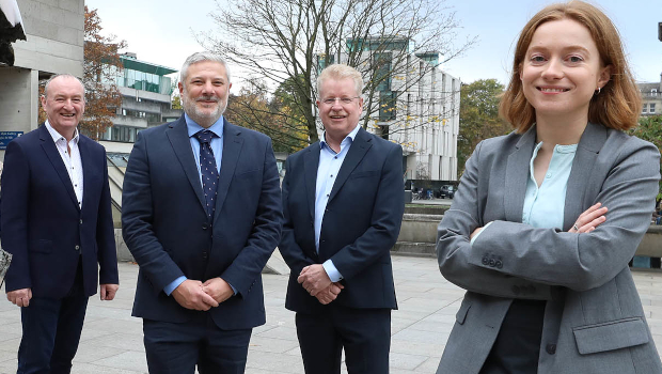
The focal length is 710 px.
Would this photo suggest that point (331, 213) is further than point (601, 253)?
Yes

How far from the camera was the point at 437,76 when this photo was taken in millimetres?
74625

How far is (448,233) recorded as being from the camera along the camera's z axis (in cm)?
228

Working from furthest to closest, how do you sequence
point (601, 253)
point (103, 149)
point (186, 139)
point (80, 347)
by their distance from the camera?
point (80, 347), point (103, 149), point (186, 139), point (601, 253)

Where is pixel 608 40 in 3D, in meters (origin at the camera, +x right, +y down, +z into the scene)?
(0.81, -0.43, 2.08)

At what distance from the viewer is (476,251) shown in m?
2.10

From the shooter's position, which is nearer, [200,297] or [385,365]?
[200,297]

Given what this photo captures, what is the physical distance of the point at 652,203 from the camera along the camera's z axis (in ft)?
6.66

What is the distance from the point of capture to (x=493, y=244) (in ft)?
6.74

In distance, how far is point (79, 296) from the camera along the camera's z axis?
4582mm

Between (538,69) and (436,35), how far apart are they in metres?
20.6

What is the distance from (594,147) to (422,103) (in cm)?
2246

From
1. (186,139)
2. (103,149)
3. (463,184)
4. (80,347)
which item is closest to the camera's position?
(463,184)

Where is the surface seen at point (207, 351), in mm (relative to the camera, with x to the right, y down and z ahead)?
(-579, 769, 3354)

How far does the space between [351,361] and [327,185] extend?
0.97 metres

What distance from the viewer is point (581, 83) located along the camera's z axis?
208 cm

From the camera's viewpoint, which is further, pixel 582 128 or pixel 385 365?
pixel 385 365

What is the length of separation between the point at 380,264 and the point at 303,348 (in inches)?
24.6

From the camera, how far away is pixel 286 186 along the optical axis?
4133 millimetres

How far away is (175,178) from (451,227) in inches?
59.8

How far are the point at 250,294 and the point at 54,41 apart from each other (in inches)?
587

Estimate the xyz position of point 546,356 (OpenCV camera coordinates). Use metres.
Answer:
(0.59, 0.47, 1.97)

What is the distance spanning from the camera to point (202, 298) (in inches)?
125
